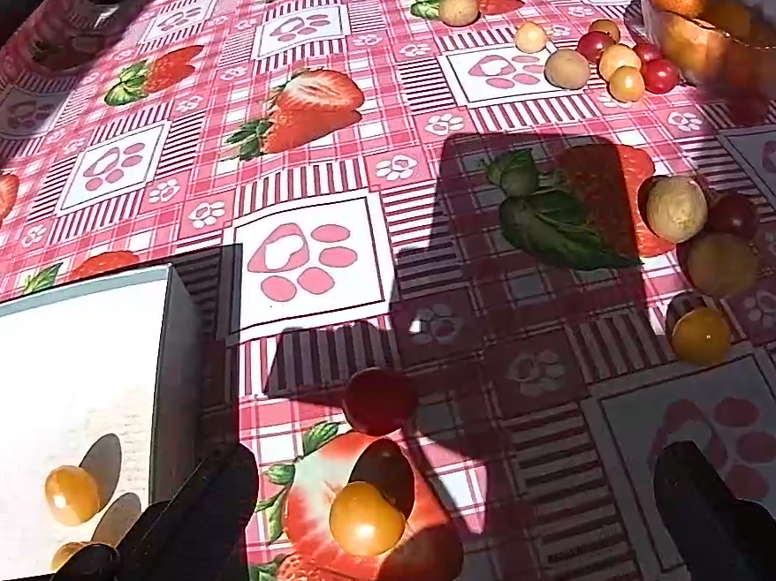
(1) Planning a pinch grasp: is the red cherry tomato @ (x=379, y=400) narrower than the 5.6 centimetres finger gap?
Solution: yes
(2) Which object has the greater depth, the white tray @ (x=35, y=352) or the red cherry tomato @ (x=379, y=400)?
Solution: the white tray
